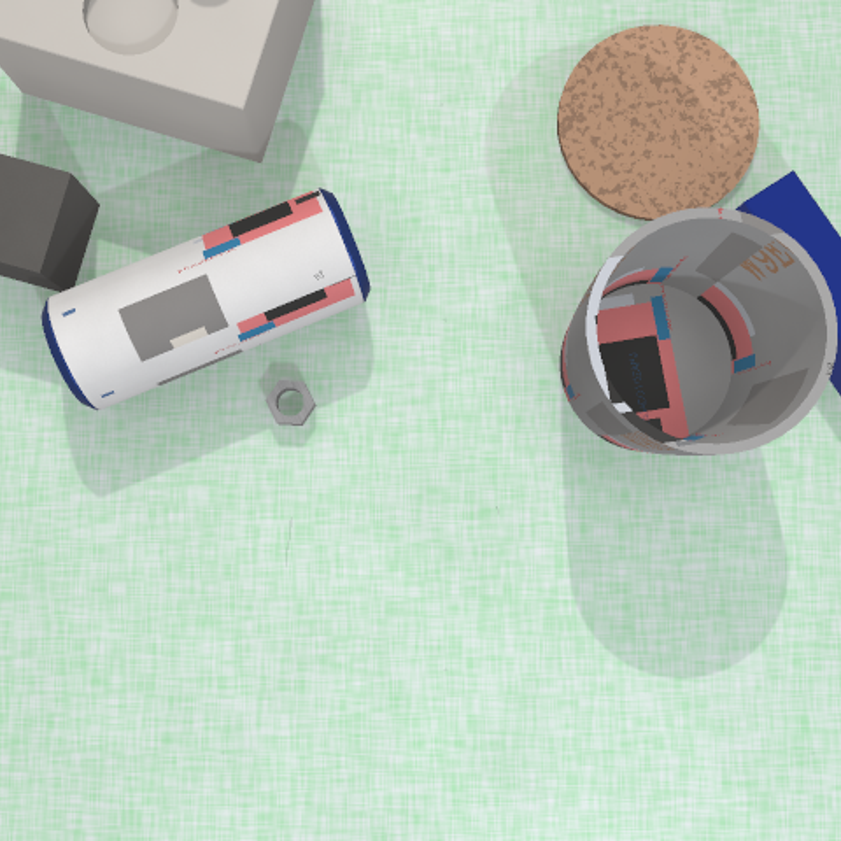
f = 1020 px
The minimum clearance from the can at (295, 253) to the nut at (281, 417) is 0.018 metres.
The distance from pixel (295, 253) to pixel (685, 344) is 0.182 metres.
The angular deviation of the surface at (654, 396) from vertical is 90°.
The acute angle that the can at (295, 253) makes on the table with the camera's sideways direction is 23°.
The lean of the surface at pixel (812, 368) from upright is 3°.
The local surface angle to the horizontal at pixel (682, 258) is 86°.
